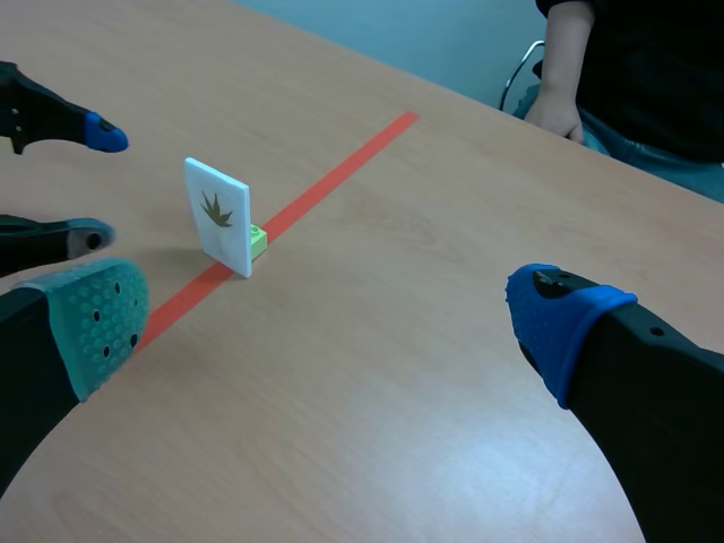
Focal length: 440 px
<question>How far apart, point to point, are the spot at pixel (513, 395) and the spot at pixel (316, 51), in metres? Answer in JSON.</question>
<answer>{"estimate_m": 0.562}</answer>
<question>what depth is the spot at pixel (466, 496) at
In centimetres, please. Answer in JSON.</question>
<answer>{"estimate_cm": 28.6}</answer>
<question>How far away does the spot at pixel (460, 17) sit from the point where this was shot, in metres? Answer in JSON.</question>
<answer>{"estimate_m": 1.030}</answer>
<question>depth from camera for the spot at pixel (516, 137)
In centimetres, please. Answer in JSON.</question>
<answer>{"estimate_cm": 56.0}</answer>
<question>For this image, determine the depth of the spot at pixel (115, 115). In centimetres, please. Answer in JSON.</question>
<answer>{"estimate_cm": 50.6}</answer>
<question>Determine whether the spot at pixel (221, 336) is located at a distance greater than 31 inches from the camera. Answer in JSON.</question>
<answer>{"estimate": false}</answer>
